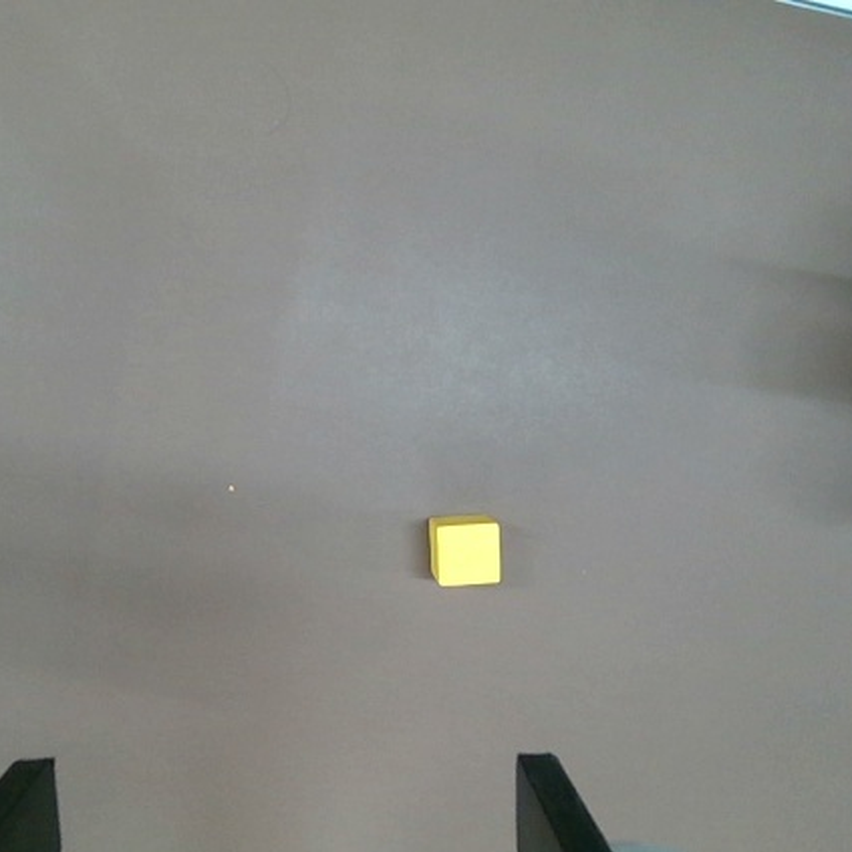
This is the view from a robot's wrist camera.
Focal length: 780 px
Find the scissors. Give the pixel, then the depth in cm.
The camera can't see the scissors from here.
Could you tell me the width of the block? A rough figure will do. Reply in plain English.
Close to 6 cm.
